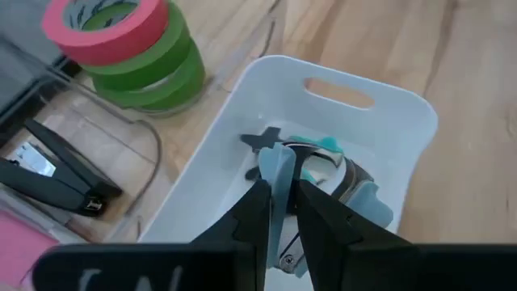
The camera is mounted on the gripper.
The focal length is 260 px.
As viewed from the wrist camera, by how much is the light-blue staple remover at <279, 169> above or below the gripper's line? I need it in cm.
Up by 1.1 cm.
